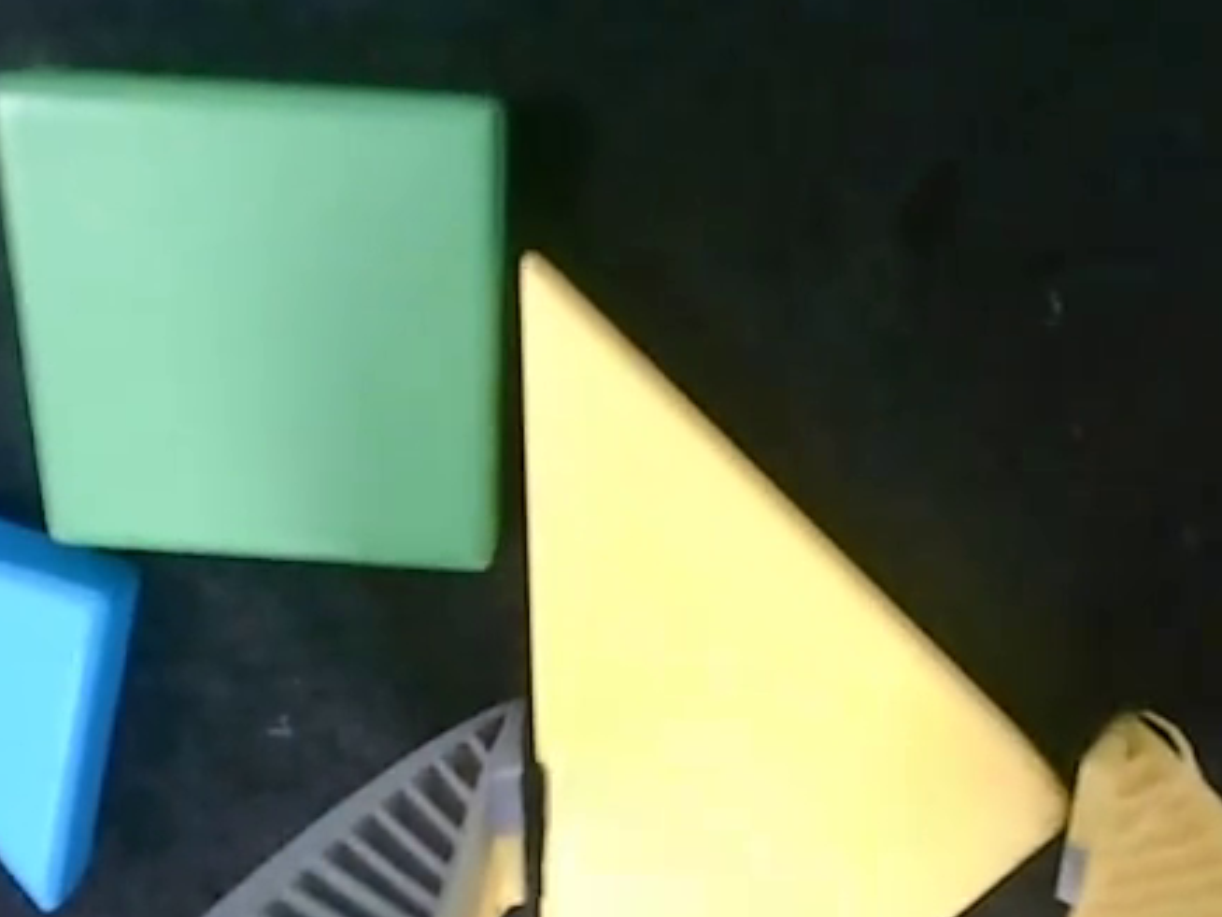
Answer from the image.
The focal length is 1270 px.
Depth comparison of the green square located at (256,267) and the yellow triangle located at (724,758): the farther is the yellow triangle.
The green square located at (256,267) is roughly 3cm across.
